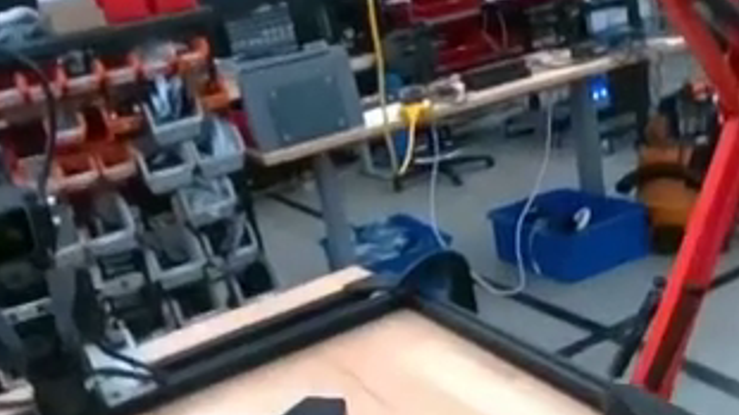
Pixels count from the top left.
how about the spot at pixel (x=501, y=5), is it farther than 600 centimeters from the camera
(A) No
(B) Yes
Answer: A
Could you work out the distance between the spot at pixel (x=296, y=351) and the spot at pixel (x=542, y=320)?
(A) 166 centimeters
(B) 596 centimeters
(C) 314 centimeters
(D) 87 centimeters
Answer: A
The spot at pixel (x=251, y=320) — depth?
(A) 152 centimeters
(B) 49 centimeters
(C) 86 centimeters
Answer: C
